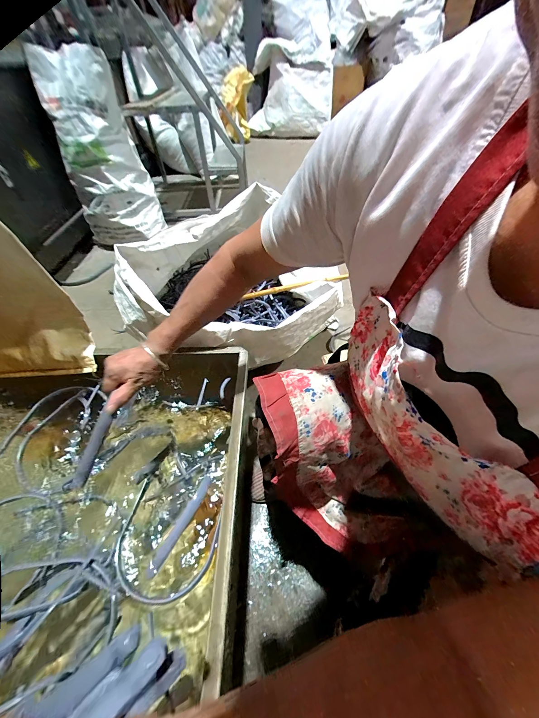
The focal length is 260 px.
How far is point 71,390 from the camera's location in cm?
65.1

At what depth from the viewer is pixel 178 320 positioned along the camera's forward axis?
1.338ft

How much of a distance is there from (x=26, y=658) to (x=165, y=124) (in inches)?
115.99

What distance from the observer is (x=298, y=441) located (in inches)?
11.59

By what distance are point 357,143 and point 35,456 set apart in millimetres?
777

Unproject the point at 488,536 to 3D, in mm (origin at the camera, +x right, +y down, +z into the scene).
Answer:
(155, 126, 186)

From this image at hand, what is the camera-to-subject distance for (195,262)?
98.6cm

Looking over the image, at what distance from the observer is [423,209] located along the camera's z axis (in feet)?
0.544

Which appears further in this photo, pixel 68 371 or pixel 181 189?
pixel 181 189

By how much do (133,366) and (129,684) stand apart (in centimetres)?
32.6

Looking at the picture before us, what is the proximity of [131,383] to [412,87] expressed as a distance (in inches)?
17.25

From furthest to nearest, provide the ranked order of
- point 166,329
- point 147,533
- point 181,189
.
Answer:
point 181,189 → point 147,533 → point 166,329

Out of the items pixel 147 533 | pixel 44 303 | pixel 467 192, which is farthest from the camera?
pixel 44 303

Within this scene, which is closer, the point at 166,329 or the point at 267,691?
the point at 267,691

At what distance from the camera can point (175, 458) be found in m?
0.543

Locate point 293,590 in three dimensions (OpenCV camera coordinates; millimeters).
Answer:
(50, 491, 556)

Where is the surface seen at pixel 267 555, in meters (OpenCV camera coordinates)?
(-0.005, 0.446, 0.596)

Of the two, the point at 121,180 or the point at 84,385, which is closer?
the point at 84,385

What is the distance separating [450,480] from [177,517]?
18.38 inches

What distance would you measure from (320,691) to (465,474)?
16.8 centimetres

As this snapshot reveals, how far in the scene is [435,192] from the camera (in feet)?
0.521

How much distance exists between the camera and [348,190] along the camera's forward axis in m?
0.200

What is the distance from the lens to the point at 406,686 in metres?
0.161
